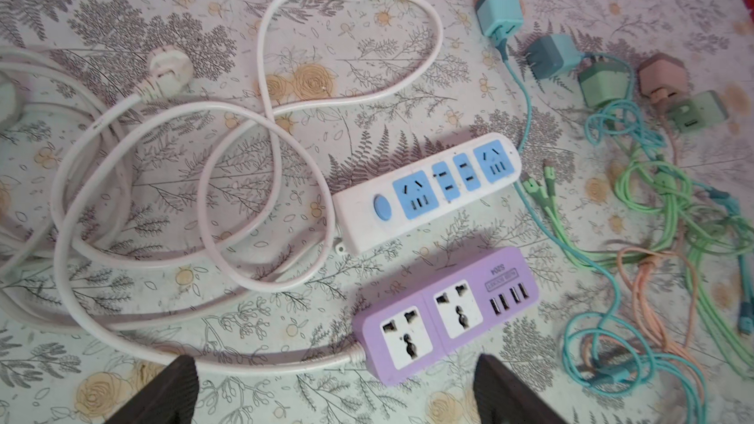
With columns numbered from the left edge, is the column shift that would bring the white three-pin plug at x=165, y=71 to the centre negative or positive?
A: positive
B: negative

A

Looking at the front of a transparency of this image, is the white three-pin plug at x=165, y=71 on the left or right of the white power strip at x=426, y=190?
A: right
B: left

B

